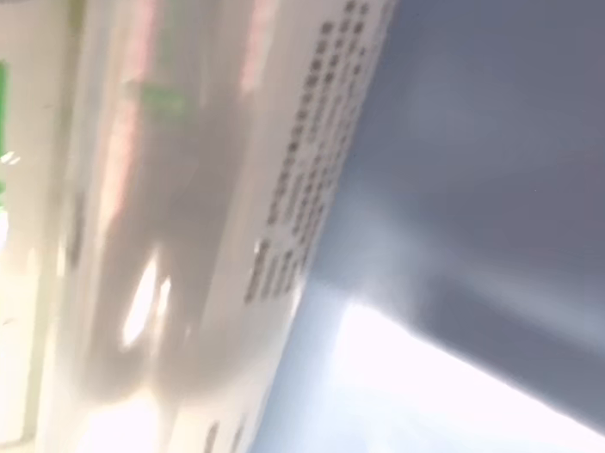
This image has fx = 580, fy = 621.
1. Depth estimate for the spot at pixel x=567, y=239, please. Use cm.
It's roughly 11.0 centimetres from the lens.
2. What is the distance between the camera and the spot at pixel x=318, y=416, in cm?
Estimated at 13.9 centimetres.
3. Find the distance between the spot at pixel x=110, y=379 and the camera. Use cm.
Roughly 9.6 centimetres from the viewpoint.
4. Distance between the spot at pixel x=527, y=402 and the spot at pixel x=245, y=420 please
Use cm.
~4.8 centimetres
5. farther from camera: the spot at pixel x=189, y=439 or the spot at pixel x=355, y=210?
The spot at pixel x=355, y=210, by depth.
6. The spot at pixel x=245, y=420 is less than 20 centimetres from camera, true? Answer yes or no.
yes
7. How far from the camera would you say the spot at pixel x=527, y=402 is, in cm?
Roughly 12.1 centimetres.
